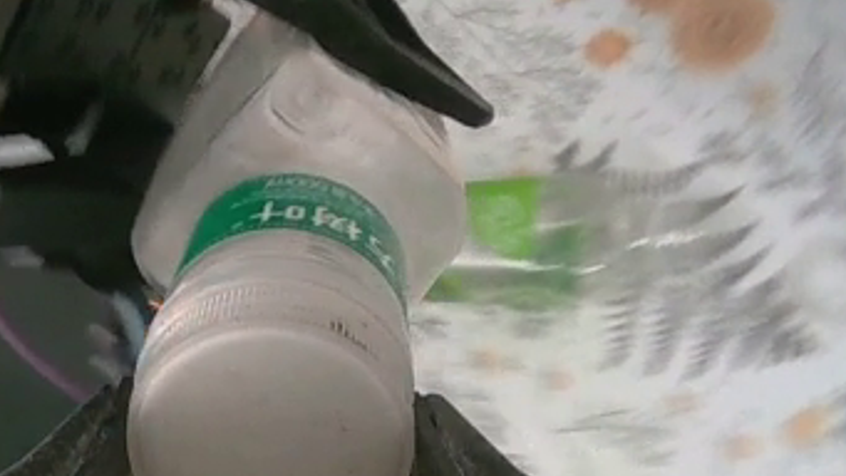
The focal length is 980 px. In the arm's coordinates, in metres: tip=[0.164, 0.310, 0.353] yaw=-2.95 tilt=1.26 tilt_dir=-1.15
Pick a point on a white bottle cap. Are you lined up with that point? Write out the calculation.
White bottle cap: at (266, 410)
Spot straight below the gripper: (276, 406)
Gap right in the image ~ 0.011 m
Gap up in the image ~ -0.005 m
Image right, in the arm's axes = (cos(yaw), sin(yaw)) = (cos(-2.95), sin(-2.95)) = (-0.982, -0.190)
Image up, in the arm's axes = (-sin(yaw), cos(yaw)) = (0.190, -0.982)
Move = gap right * image right + gap up * image up = 0.011 * (-0.982, -0.190) + (-0.005) * (0.190, -0.982) = (-0.012, 0.003) m
Target = tip + move = (0.164, 0.310) + (-0.012, 0.003) = (0.152, 0.313) m
Length of the move = sqrt((-0.012)**2 + 0.003**2) = 0.012 m
Lined up (within 0.02 m)? 0.012 < 0.02, so yes
